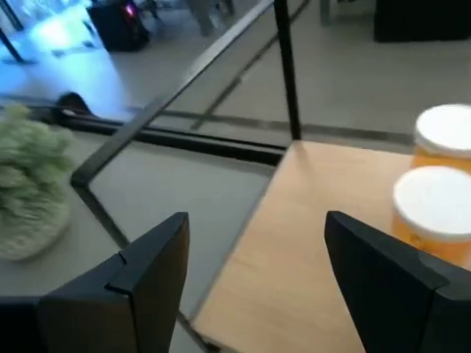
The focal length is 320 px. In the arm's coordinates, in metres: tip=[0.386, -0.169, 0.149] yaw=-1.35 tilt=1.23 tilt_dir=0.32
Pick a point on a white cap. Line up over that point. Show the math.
White cap: at (444, 201)
Going straight down, the gripper lands at: (302, 352)
Offset right in the picture: about 0.083 m
Offset up in the picture: about 0.039 m
Picture right, in the arm's axes = (cos(yaw), sin(yaw)) = (cos(-1.35), sin(-1.35)) = (0.219, -0.976)
Picture up, in the arm's axes = (-sin(yaw), cos(yaw)) = (0.976, 0.219)
Move = offset right * picture right + offset up * picture up = 0.083 * (0.219, -0.976) + 0.039 * (0.976, 0.219) = (0.056, -0.072) m
Goal = tip + move = (0.386, -0.169) + (0.056, -0.072) = (0.442, -0.241) m
Distance to move = sqrt(0.056^2 + (-0.072)^2) = 0.091 m
Lined up before moving (within 0.02 m)? 0.091 >= 0.02, so no
